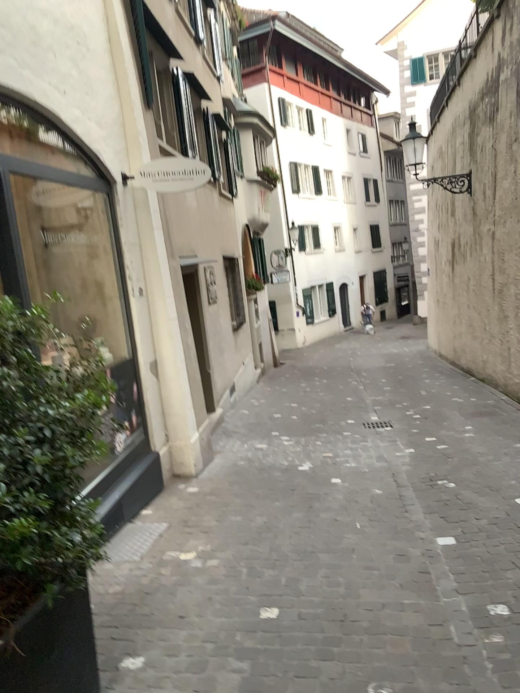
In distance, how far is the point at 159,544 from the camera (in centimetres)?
375

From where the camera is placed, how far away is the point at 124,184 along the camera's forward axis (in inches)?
191

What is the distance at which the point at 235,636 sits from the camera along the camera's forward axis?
2.65 meters

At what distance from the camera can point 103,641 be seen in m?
2.66

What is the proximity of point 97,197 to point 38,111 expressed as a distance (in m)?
1.11

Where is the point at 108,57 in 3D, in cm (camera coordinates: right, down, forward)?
(-125, -235, 473)

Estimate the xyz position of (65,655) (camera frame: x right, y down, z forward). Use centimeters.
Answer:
(-67, 107, 198)

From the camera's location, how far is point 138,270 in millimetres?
4969

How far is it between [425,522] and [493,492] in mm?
735

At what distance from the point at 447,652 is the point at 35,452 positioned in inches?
74.8

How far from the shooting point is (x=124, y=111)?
4.95 metres

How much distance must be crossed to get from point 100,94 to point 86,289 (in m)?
1.56

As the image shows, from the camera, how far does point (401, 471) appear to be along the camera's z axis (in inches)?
196

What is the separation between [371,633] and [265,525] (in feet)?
4.75

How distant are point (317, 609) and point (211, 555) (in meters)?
0.90

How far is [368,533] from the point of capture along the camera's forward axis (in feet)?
12.3

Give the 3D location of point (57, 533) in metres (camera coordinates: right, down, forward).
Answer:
(-0.64, 0.59, 1.81)

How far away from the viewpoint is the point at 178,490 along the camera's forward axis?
16.3 ft
